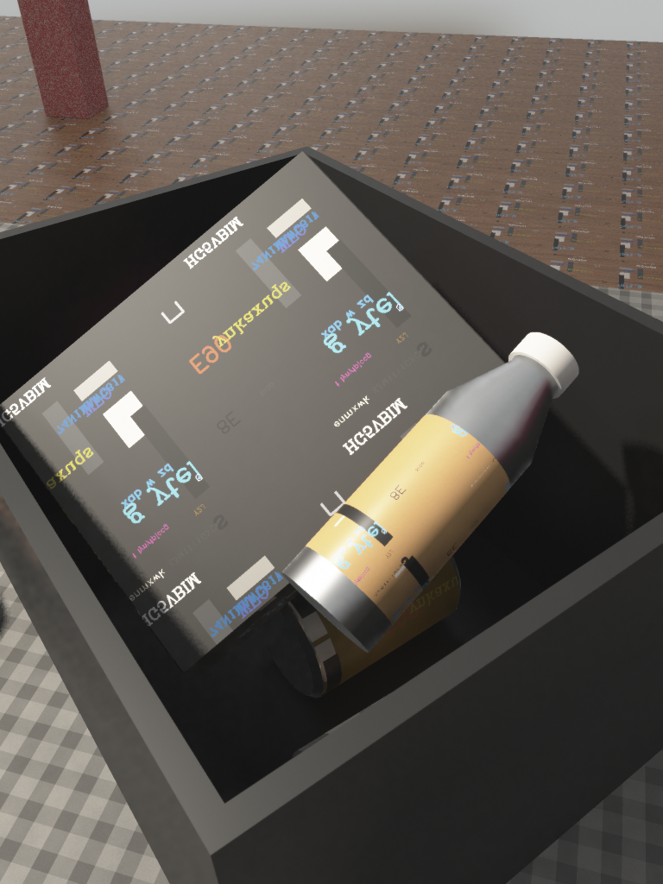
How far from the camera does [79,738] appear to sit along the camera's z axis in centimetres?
47.3

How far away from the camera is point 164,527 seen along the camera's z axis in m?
0.403

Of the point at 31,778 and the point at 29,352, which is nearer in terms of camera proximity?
the point at 31,778

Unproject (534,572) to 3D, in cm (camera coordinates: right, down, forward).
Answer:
(13.7, 8.8, 54.8)

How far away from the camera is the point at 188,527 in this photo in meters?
0.402

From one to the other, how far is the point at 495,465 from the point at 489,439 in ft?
0.037

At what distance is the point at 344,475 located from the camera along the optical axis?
1.300 ft

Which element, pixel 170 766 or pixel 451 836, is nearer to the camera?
pixel 170 766

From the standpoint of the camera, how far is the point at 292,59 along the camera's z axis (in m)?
3.971

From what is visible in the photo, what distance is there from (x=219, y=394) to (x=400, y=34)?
4434 mm

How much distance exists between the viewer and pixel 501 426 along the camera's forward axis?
343mm

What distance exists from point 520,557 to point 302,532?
8.61 inches

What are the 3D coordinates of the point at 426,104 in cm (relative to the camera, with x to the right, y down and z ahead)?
(39.4, -140.5, 338.0)

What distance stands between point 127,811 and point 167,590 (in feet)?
0.452

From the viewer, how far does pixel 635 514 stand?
44.7cm

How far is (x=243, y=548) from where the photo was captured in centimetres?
39.6
